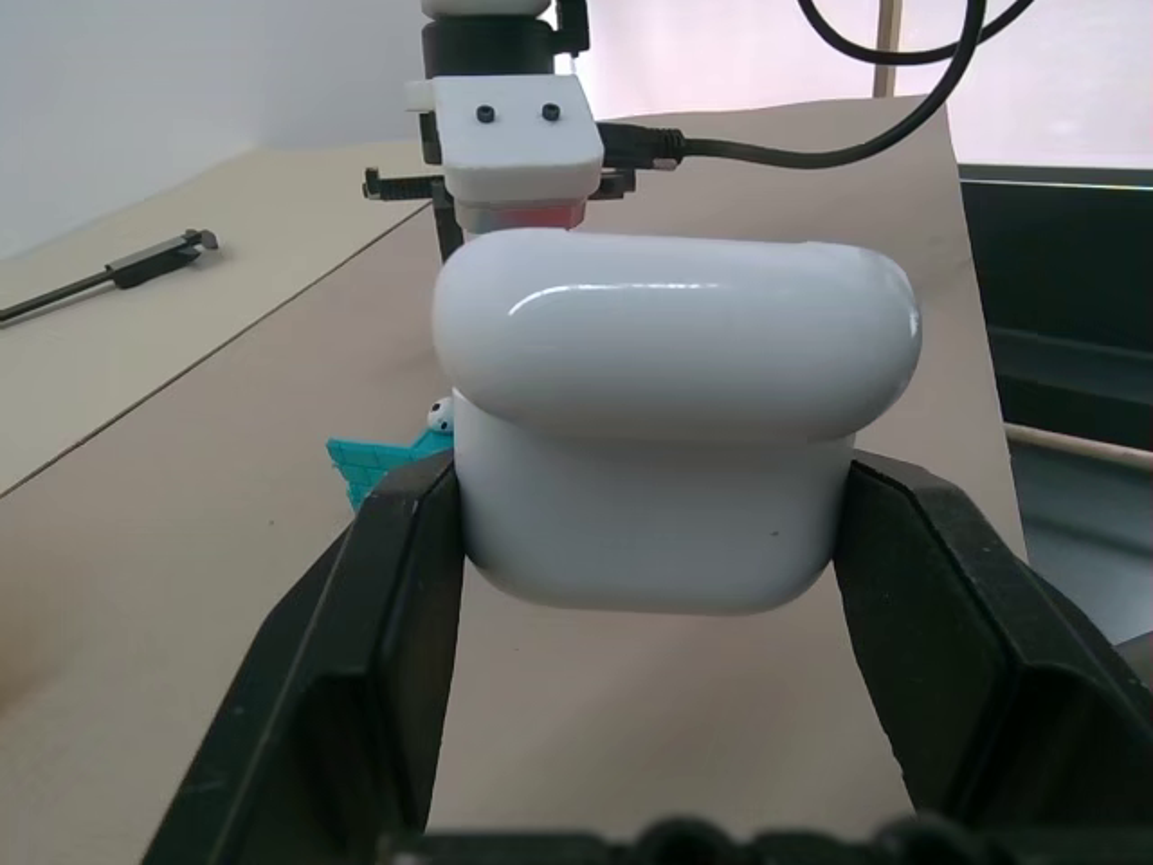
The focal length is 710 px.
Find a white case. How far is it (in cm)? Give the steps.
Pixel: (671, 440)
Edges: (456, 413), (854, 434)
Apparent span = √((854 − 456)² + (434 − 413)²) = 399 px
Real span ≈ 4.6 cm
Depth = focal length × real span / apparent span = 710 × 4.6 / 399 = 8.2 cm
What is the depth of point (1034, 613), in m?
0.062
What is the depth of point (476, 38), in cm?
23.6
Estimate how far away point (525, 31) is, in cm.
23.8
